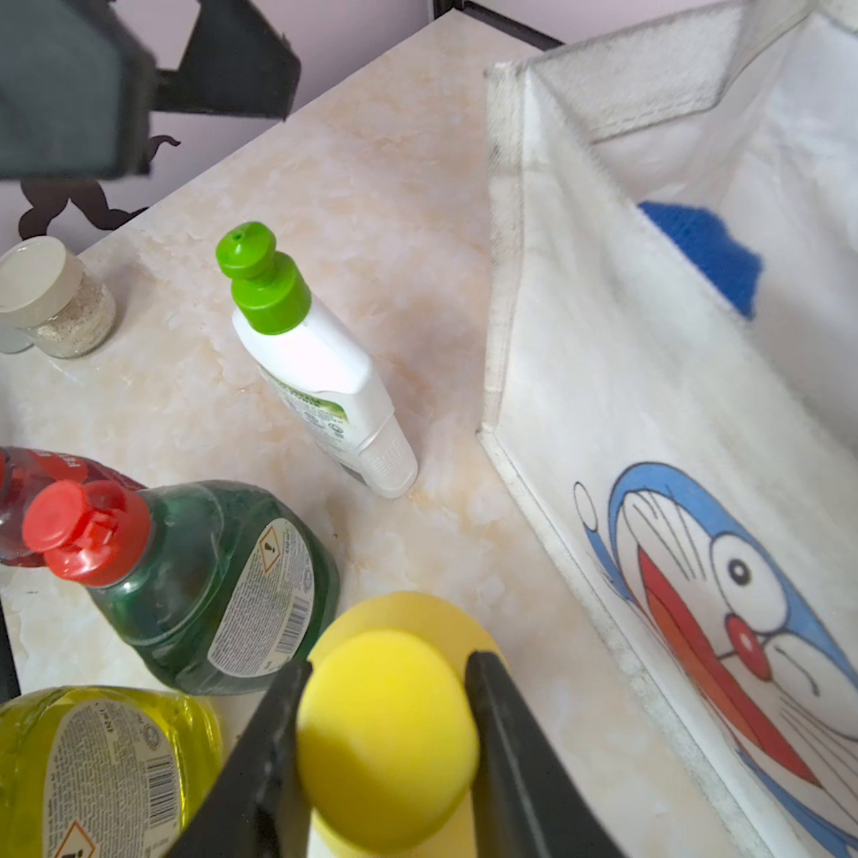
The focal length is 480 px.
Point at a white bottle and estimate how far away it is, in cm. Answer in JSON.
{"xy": [311, 355], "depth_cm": 21.7}
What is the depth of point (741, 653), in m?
0.150
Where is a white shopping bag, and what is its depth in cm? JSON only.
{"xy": [788, 436], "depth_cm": 9.5}
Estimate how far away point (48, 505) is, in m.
0.146
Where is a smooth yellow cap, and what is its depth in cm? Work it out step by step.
Position in the image: (387, 743)
Edges: (297, 766), (470, 716)
Size in pixels = √((470 - 297)² + (766 - 716)²) = 180 px
Physical size ≈ 2.7 cm
Depth = focal length · physical size / size in pixels = 480 · 2.7 / 180 = 7.2 cm
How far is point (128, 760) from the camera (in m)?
0.229
